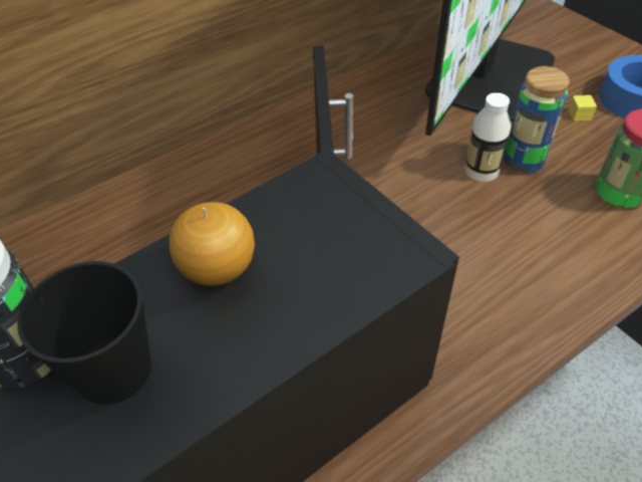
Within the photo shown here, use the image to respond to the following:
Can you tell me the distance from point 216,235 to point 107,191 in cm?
50.6

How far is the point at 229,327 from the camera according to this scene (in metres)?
0.513

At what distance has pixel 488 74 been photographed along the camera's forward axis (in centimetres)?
109.3

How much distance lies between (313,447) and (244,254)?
217 mm

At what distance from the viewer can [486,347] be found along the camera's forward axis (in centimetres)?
74.8

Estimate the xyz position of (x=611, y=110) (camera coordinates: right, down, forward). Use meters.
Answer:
(0.473, -0.212, 1.032)

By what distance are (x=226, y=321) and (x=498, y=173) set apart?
0.564 metres

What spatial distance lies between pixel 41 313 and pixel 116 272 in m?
0.060

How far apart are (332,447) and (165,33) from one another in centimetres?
77.1

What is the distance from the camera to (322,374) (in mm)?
515

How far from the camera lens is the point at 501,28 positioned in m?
1.017

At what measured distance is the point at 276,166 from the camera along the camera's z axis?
0.966m

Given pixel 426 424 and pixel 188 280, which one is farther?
pixel 426 424

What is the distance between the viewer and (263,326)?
0.513 meters

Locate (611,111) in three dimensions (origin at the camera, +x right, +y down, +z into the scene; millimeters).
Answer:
(473, -210, 1033)

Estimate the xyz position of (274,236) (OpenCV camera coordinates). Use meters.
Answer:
(-0.043, -0.004, 0.578)

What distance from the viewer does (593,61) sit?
3.700 ft

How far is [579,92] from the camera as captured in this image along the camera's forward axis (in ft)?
3.507

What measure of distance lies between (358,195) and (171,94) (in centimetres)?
67.6
